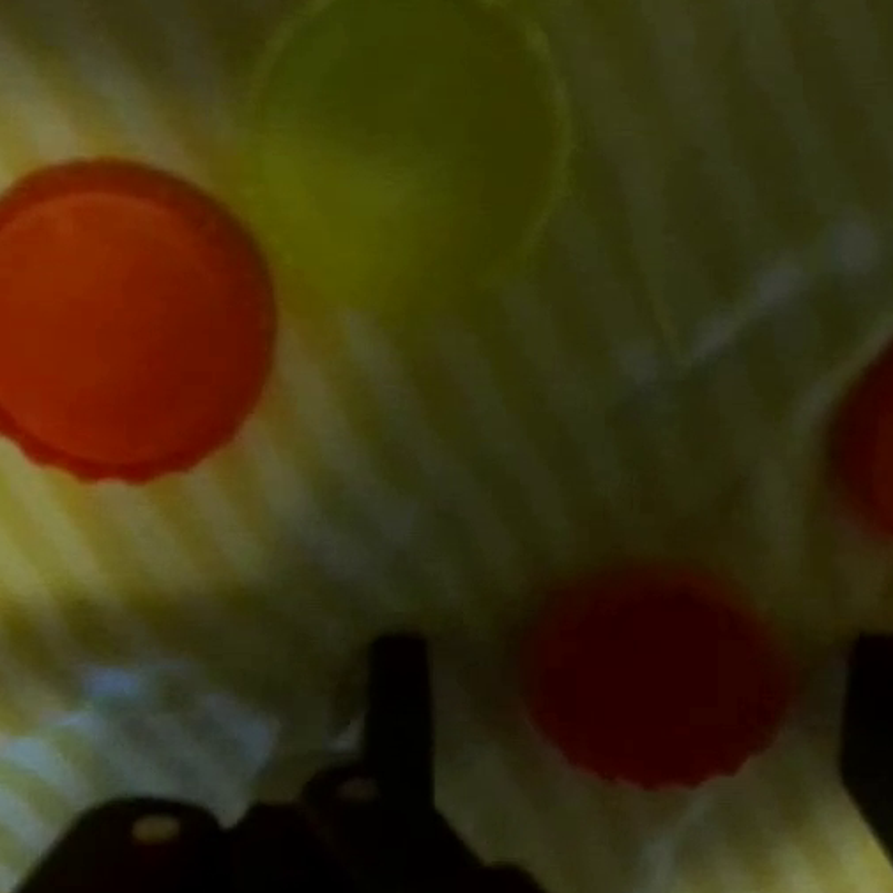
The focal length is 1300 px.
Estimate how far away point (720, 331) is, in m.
0.137
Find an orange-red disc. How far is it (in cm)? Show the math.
Position in the image: (112, 287)
Opposite edges: (110, 161), (110, 478)
Size in pixels = 478 - 161 = 317 px
True size ≈ 3.2 cm
Distance from the camera = focal length * true size / size in pixels = 1300 * 3.2 / 317 = 13.1 cm
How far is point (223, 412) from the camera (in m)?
0.135
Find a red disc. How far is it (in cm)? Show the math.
Position in the image: (655, 658)
Opposite edges: (524, 677), (791, 677)
Size in pixels = 791 - 524 = 267 px
True size ≈ 3.3 cm
Distance from the camera = focal length * true size / size in pixels = 1300 * 3.3 / 267 = 16.1 cm
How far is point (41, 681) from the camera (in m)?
0.153
